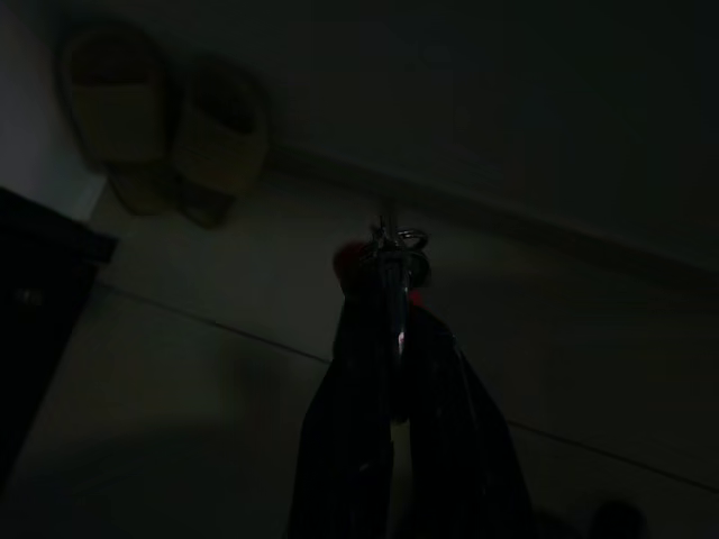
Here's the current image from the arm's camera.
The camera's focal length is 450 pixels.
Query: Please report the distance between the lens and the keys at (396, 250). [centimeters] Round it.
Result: 10 cm, roughly.
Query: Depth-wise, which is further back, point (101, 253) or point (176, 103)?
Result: Point (101, 253), by depth.
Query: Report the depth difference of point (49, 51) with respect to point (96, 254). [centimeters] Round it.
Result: -16 cm.
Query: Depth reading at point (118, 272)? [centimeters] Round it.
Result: Roughly 72 cm from the viewpoint.
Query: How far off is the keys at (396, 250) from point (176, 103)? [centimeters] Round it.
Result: Roughly 57 cm.
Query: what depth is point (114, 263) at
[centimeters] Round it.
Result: Around 72 cm.
